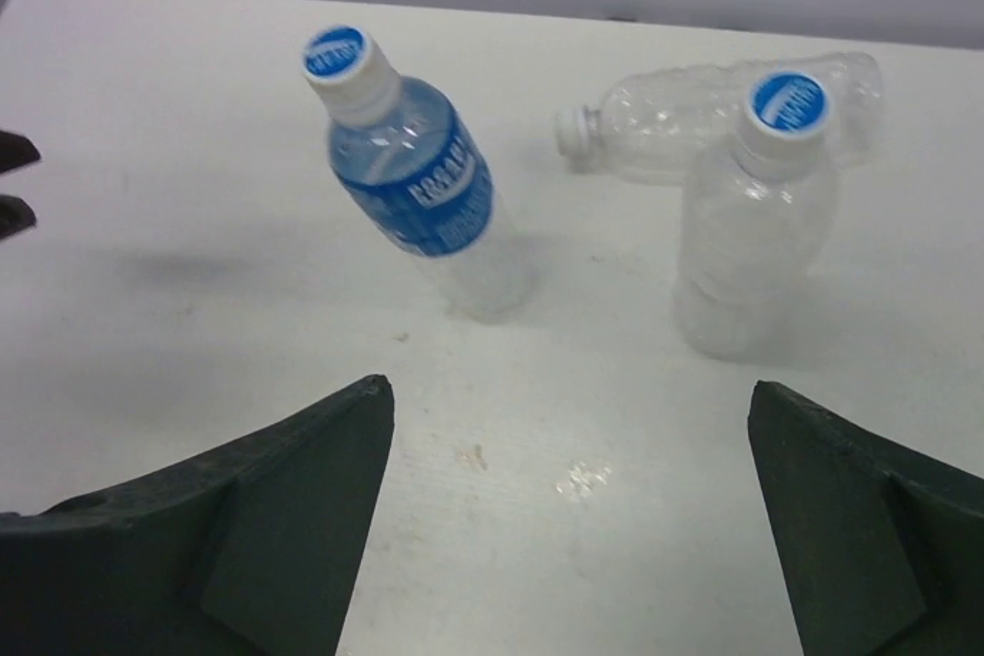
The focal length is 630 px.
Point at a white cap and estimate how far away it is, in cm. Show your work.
Pixel: (350, 74)
Edge pixels: (320, 97), (382, 52)
Size in pixels = sqrt((382 - 320)^2 + (97 - 52)^2) = 77 px
True size: about 2.9 cm
Distance from the camera = focal length * true size / size in pixels = 630 * 2.9 / 77 = 23.7 cm
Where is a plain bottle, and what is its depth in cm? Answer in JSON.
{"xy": [761, 187], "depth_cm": 23.9}
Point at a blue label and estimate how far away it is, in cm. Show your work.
Pixel: (790, 98)
Edge pixels: (753, 102), (826, 102)
Size in pixels = 826 - 753 = 73 px
True size: about 2.4 cm
Distance from the camera = focal length * true size / size in pixels = 630 * 2.4 / 73 = 20.7 cm
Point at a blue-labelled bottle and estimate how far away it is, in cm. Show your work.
Pixel: (409, 167)
Edge pixels: (364, 209), (467, 132)
Size in pixels = sqrt((467 - 364)^2 + (209 - 132)^2) = 129 px
True size: about 5.8 cm
Distance from the camera = focal length * true size / size in pixels = 630 * 5.8 / 129 = 28.3 cm
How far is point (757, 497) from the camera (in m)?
0.368
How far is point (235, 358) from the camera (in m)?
0.425
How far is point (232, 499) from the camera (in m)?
0.080
